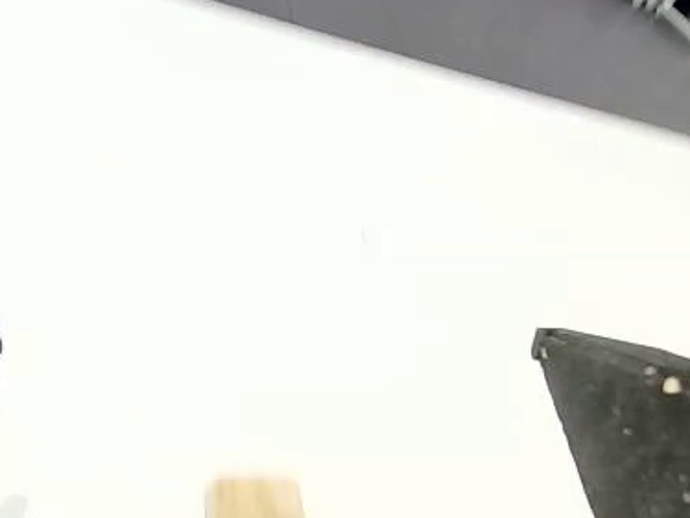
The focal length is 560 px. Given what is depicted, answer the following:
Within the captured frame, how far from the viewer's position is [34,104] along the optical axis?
0.211m

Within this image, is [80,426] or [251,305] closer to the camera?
[80,426]

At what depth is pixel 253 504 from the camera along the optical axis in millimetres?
136

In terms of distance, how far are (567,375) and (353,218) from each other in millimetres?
158

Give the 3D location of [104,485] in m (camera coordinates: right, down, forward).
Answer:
(-0.060, 0.057, 0.130)

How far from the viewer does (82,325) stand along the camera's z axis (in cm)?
15.9

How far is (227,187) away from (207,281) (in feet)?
0.166

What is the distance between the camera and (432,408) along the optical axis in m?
0.192

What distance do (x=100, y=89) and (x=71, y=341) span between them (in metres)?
0.125

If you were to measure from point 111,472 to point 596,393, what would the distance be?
0.113 m

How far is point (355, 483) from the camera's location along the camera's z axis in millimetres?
160

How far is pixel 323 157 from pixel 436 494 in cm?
15.5

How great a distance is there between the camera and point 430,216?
266mm

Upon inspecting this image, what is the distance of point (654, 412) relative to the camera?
0.073 m

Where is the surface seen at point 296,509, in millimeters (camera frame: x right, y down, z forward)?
(-12, 64, 137)

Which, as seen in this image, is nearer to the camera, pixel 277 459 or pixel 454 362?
pixel 277 459

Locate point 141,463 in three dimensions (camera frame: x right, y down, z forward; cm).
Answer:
(-5.4, 5.4, 13.8)

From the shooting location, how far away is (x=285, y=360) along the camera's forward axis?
181 millimetres

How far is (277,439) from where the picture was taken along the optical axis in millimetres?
160

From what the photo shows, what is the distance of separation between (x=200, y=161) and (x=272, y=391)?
0.106 meters

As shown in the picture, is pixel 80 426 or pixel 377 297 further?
pixel 377 297
